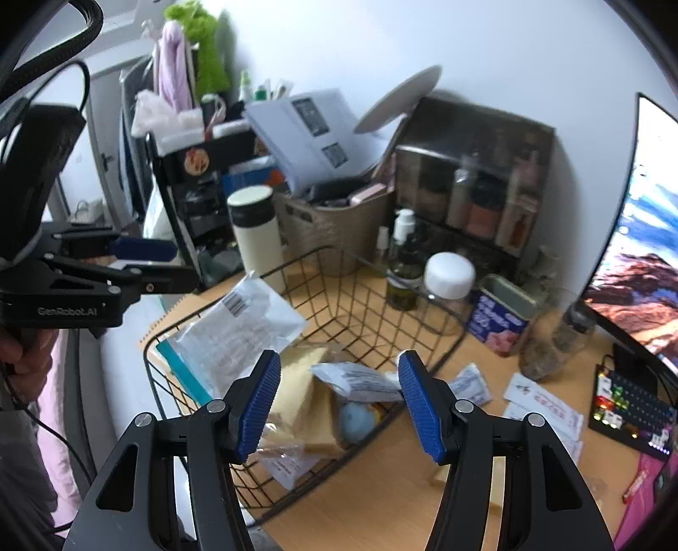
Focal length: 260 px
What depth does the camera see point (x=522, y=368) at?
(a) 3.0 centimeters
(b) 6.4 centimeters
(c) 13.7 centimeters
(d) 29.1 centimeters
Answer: (d) 29.1 centimeters
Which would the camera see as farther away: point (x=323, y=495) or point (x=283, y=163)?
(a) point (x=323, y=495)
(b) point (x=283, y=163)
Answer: (b) point (x=283, y=163)
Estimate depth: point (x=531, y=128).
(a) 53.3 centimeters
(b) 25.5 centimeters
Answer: (b) 25.5 centimeters
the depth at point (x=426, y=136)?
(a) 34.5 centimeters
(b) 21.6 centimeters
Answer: (a) 34.5 centimeters
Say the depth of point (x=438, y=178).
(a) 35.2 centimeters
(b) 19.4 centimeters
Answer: (a) 35.2 centimeters
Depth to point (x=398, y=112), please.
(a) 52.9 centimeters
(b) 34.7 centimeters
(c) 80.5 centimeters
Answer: (b) 34.7 centimeters
